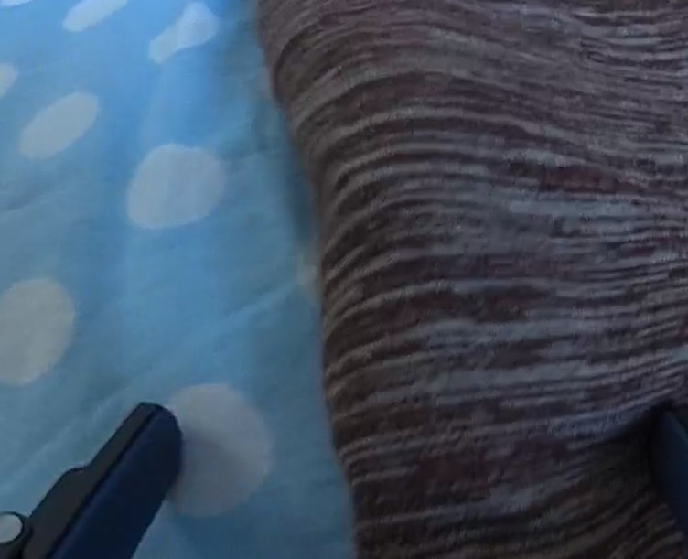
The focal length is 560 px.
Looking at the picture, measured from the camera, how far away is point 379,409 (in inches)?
3.56

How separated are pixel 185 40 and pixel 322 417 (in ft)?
0.46

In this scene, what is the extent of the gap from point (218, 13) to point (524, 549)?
0.642ft

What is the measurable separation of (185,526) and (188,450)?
16 millimetres

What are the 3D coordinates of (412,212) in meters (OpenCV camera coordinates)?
(0.013, -0.012, 0.103)

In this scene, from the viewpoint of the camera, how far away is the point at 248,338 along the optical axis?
0.409 feet

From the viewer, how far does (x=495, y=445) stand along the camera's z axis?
0.288 ft

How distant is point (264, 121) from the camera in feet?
0.53

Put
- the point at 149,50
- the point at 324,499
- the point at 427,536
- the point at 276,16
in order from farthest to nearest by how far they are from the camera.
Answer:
1. the point at 149,50
2. the point at 276,16
3. the point at 324,499
4. the point at 427,536

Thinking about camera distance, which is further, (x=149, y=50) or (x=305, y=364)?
(x=149, y=50)

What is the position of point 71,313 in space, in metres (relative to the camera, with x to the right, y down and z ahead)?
(-0.068, 0.009, 0.128)

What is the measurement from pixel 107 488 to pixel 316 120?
8.6 cm

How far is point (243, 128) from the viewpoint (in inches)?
6.24

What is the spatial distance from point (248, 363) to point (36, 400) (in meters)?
0.05

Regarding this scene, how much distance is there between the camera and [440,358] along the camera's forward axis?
0.301 feet

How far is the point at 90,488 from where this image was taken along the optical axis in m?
0.08

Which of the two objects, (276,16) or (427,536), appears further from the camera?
(276,16)

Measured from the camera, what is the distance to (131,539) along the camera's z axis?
87 mm

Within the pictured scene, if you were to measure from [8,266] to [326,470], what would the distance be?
0.10m

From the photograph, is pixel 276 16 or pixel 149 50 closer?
pixel 276 16

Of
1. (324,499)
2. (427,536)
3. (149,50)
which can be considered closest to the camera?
(427,536)

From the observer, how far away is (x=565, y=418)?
0.09 m

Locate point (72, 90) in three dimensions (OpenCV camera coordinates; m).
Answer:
(-0.096, -0.064, 0.172)
